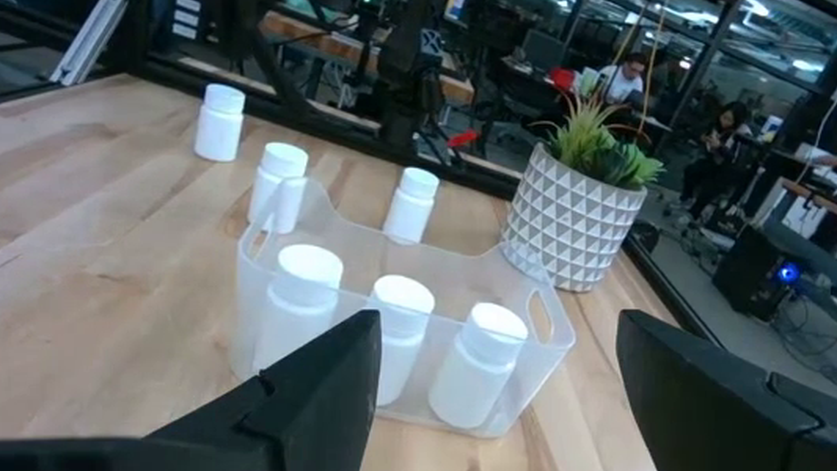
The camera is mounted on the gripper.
**Question:** vertical gripper-frame offset to the bottle at pixel (478,365) in millimeters? Use a full sentence.
**Answer:** To bring the jaws onto the bottle at pixel (478,365) vertically in the wrist view, the gripper should travel 105 millimeters down.

**Question:** Horizontal alignment with the potted plant at pixel (580,195) requires moving which way, left or right? Use a full sentence.
**Answer:** In the photo, the potted plant at pixel (580,195) is found to the right of the gripper.

**Question:** Robot self-check: advance 200 millimeters in gripper direction; still short of the potted plant at pixel (580,195)? Yes or no?
**Answer:** Yes.

**Question:** if the hand moves 220 millimeters straight ahead, does it still fall short of the bottle at pixel (478,365)
Yes or no?
**Answer:** No.

